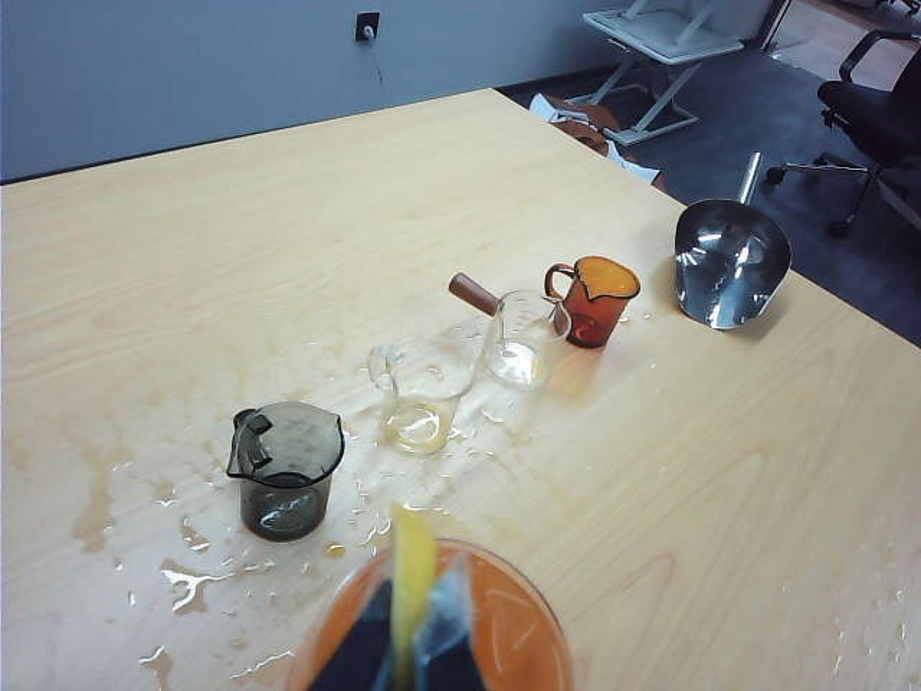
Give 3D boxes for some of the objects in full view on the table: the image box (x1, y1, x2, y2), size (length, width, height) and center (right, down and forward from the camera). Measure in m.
gray glass measuring cup: [226, 402, 344, 541], [0.059, 0.059, 0.062], [-0.101, 0.075, 0.382] m

